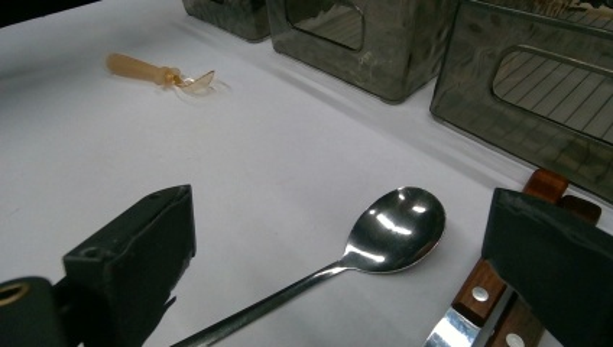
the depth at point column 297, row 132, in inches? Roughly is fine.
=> Approx. 9in
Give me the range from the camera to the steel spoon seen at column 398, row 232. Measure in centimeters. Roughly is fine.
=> Approx. 15cm
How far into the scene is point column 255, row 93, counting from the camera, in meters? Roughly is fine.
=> Approx. 0.26m
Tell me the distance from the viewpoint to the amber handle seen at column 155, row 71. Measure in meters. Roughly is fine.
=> Approx. 0.28m
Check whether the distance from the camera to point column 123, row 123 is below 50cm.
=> Yep
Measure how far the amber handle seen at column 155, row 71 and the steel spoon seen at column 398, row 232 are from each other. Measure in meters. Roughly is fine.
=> Approx. 0.25m
